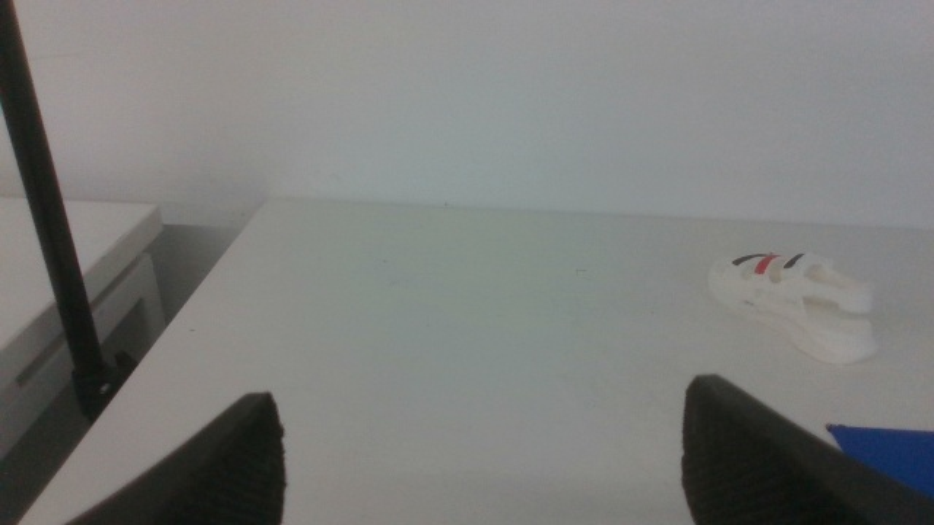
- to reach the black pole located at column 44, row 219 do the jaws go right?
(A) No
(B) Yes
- (A) No
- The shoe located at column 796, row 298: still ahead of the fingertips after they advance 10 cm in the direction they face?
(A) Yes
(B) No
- (A) Yes
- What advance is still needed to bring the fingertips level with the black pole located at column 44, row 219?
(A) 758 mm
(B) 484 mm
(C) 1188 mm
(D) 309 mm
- (D) 309 mm
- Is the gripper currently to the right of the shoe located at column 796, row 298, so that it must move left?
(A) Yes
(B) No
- (B) No
